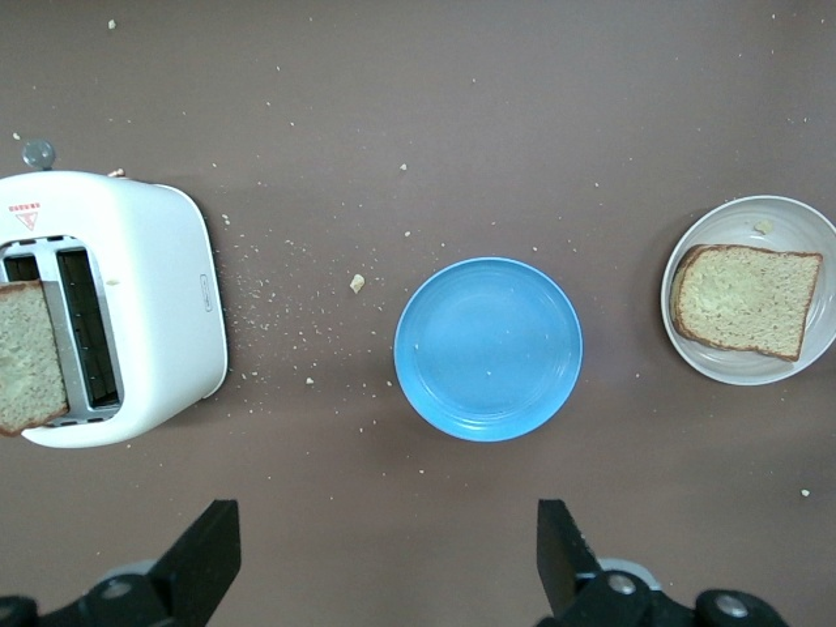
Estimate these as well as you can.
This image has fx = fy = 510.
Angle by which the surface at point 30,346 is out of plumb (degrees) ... 3
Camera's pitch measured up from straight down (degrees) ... 8
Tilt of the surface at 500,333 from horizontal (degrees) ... 1
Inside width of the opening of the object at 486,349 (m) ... 0.18
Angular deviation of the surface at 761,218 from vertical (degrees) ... 76
